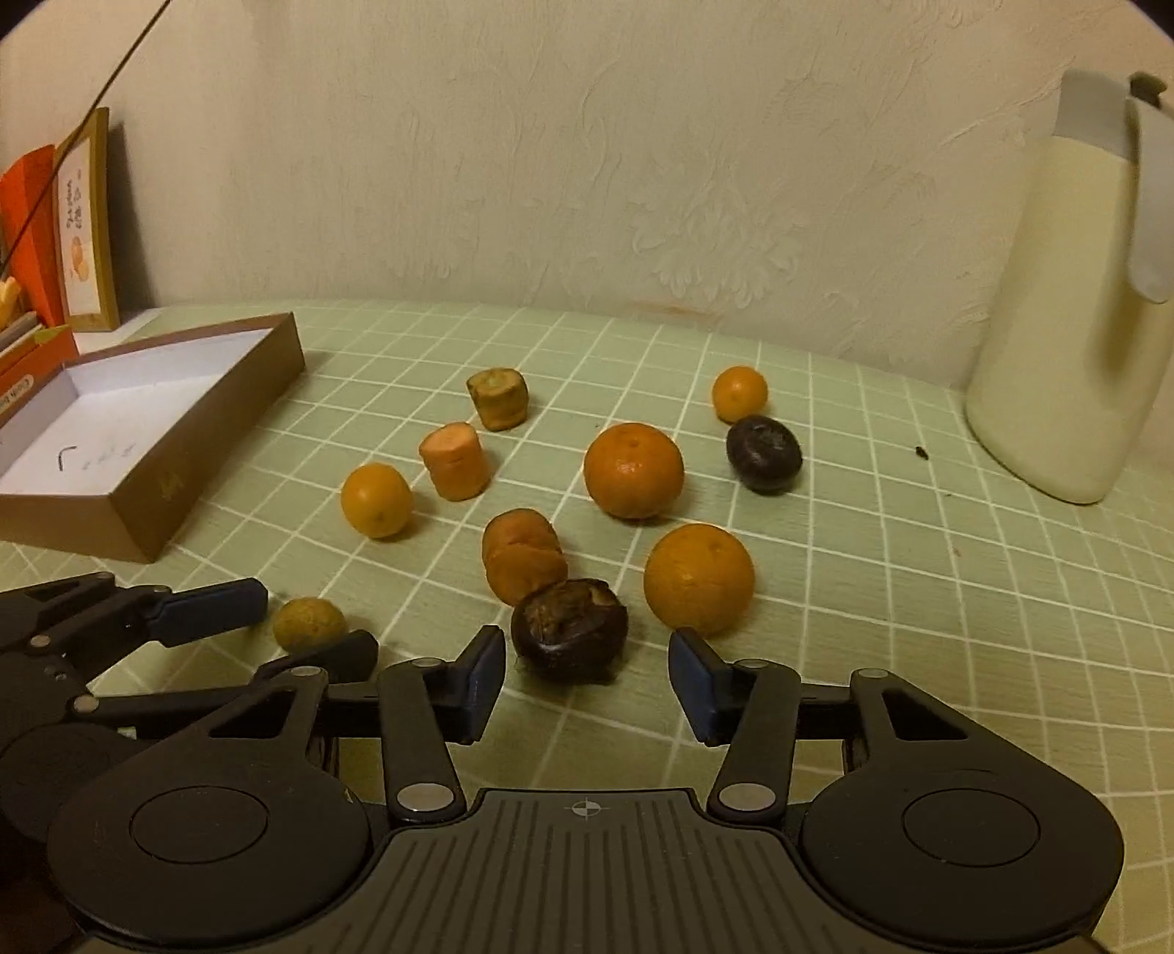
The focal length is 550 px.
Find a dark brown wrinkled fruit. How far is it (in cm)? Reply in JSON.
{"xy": [569, 627], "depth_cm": 17.9}
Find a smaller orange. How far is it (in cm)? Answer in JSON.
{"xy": [739, 389], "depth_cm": 29.3}
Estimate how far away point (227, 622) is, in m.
0.172
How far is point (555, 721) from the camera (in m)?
0.175
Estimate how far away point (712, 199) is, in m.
0.363
